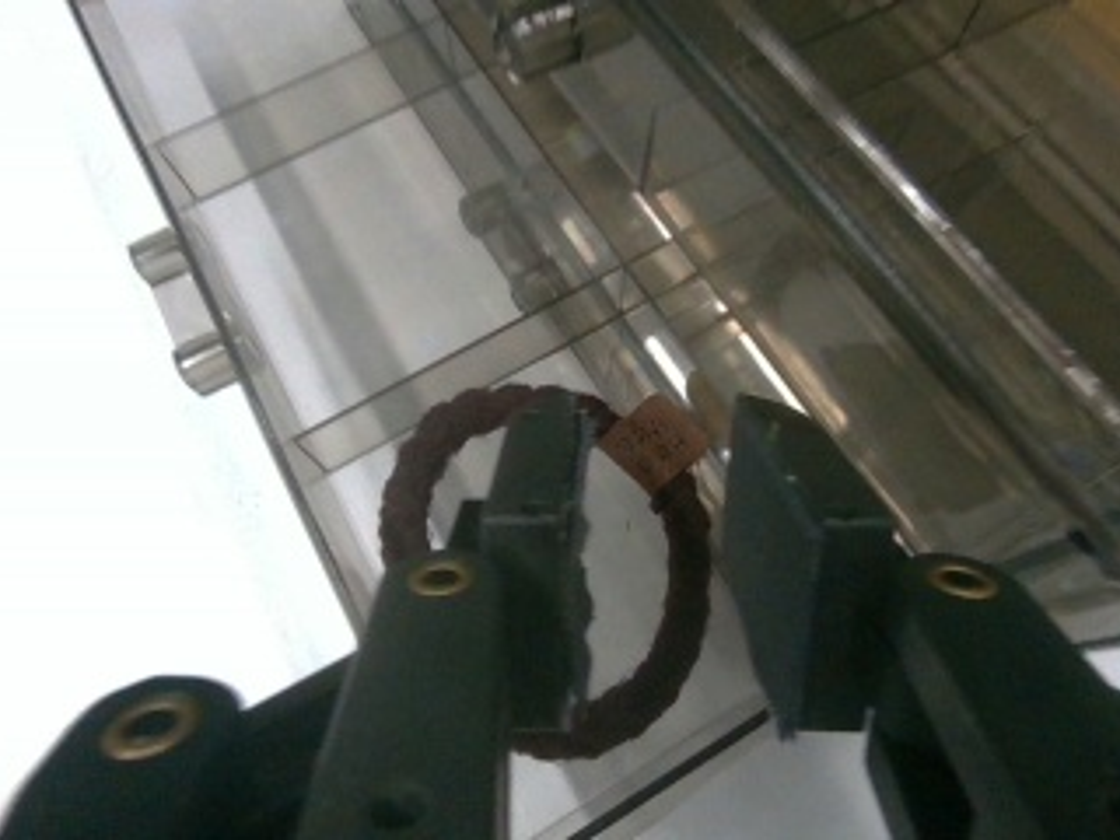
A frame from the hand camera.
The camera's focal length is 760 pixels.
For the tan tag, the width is 1.4 cm.
